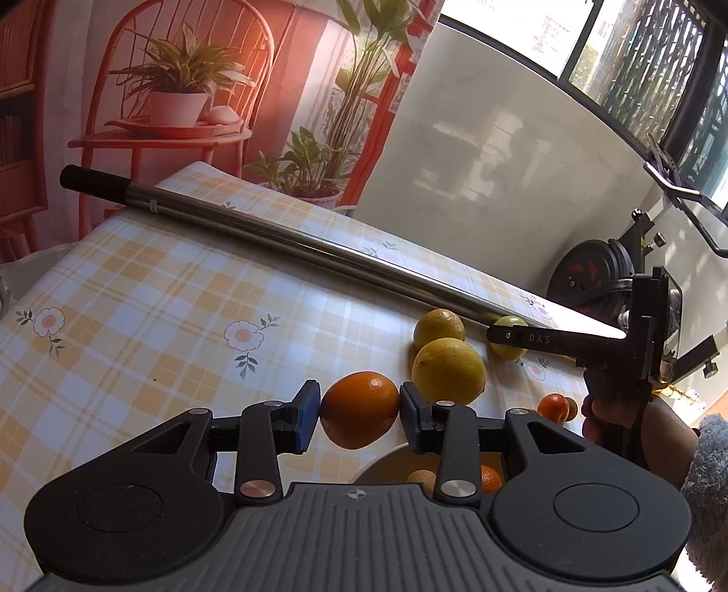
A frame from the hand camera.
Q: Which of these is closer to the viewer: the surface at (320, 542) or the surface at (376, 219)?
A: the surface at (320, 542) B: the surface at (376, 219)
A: A: the surface at (320, 542)
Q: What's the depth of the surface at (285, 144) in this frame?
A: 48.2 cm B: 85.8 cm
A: B: 85.8 cm
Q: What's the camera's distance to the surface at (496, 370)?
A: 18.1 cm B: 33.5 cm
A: B: 33.5 cm
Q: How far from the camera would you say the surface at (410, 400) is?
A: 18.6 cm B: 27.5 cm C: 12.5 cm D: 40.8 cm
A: C: 12.5 cm
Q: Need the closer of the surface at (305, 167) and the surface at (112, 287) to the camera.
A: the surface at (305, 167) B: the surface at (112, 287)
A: B: the surface at (112, 287)
